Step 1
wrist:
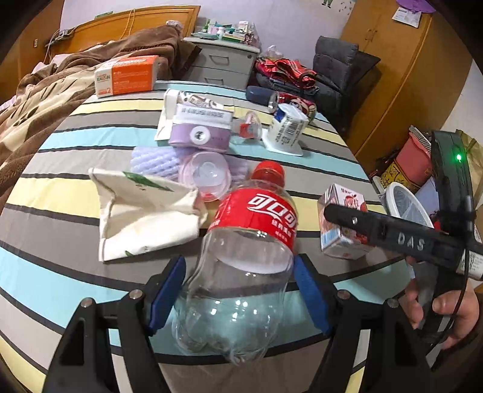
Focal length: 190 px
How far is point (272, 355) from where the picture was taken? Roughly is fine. 103 millimetres
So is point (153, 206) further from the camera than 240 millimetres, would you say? No
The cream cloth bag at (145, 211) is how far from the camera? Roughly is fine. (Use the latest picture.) 128 millimetres
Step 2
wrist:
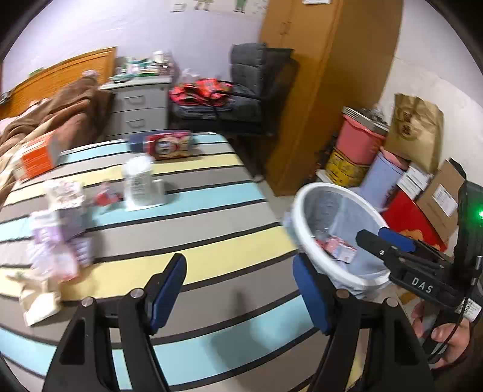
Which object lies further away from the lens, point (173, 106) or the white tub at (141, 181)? Point (173, 106)
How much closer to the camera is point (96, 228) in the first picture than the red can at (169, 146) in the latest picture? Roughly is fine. 181 millimetres
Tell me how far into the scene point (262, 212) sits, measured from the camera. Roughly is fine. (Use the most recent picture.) 281 millimetres
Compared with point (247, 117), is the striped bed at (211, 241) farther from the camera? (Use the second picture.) No
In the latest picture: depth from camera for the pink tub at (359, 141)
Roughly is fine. 725 millimetres
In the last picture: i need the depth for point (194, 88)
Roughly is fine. 652 millimetres
